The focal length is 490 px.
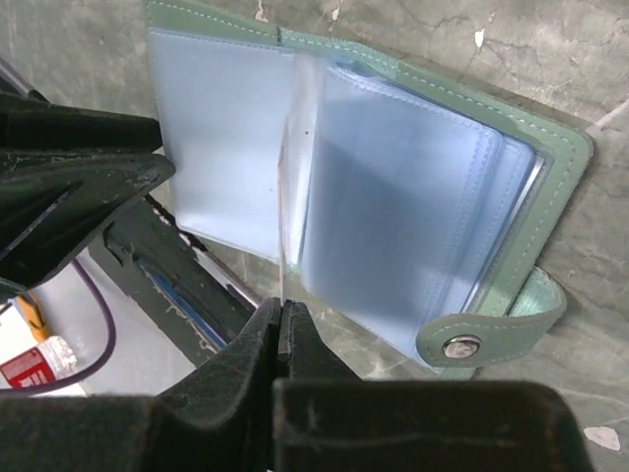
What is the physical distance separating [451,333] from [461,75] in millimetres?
71

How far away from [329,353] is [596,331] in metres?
0.09

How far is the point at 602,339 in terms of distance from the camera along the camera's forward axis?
0.457 feet

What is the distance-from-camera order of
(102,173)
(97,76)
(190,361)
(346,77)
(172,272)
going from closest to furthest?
(346,77) < (102,173) < (97,76) < (172,272) < (190,361)

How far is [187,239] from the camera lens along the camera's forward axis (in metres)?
0.30

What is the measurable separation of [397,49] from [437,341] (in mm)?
86

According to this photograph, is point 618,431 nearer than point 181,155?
Yes

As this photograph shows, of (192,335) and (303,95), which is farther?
(192,335)

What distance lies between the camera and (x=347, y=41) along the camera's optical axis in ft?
0.52

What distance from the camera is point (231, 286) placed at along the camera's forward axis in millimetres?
280

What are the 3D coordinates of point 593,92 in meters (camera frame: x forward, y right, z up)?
(0.117, 0.065, 0.034)

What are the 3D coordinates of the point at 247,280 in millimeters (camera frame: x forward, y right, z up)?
(266, -37, -24)

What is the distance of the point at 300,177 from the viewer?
0.18m

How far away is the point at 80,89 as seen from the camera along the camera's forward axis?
31.7 cm

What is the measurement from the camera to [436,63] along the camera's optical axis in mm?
141

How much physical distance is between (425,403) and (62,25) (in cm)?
33.8

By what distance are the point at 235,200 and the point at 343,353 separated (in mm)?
88

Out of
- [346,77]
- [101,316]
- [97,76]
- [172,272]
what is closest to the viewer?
[346,77]

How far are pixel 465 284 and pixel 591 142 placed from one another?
5.6cm

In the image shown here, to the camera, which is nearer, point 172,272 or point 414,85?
point 414,85

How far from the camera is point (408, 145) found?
148 mm

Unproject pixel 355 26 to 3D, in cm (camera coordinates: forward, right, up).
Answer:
(15.4, 1.3, 6.5)

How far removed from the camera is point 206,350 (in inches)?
13.15
